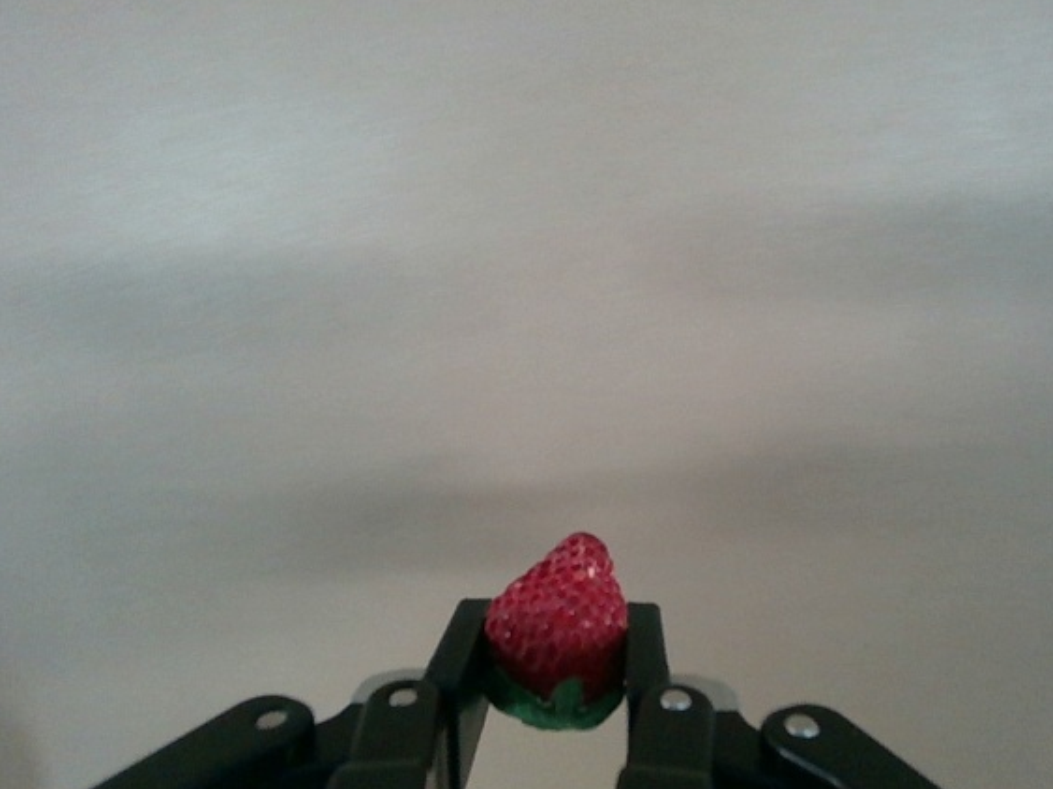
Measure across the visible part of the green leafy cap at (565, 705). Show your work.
Physical size ≈ 2.5 cm
Edge pixels: (486, 693), (610, 712)
Size in the image = √((610 − 486)² + (712 − 693)²) = 125 px
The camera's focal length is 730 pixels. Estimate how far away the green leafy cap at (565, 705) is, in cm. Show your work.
Depth = focal length × physical size ÷ size in the image = 730 × 2.5 ÷ 125 = 14.6 cm
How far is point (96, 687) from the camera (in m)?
0.291
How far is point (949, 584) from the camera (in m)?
0.266
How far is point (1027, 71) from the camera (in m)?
0.222
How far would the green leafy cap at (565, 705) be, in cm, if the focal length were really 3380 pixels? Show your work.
Depth = focal length × physical size ÷ size in the image = 3380 × 2.5 ÷ 125 = 67.6 cm
